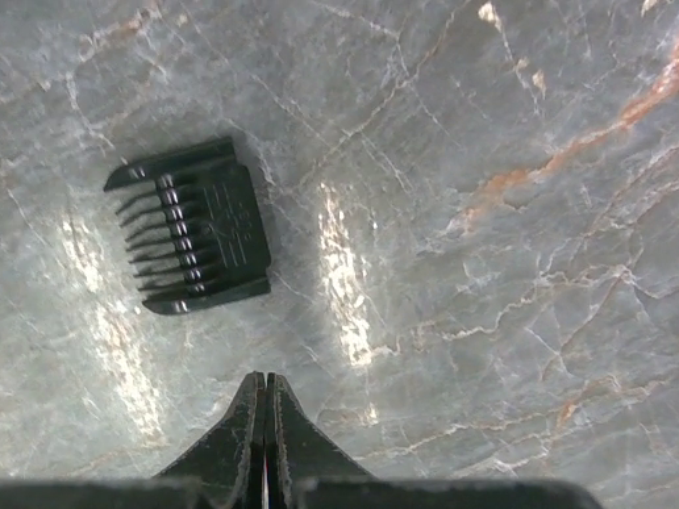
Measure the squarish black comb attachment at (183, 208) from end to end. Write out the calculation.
True size ≈ 4.8 cm
Edge pixels: (169, 153), (209, 307)
Apparent size = √((209 - 169)² + (307 - 153)²) = 159 px
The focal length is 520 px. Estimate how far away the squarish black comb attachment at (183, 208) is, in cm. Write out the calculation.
Depth = focal length · true size / apparent size = 520 · 4.8 / 159 = 15.7 cm
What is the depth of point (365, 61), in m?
0.151
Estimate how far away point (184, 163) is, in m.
0.149
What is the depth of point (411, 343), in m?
0.179
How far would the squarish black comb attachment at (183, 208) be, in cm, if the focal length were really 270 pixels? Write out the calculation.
Depth = focal length · true size / apparent size = 270 · 4.8 / 159 = 8.2 cm
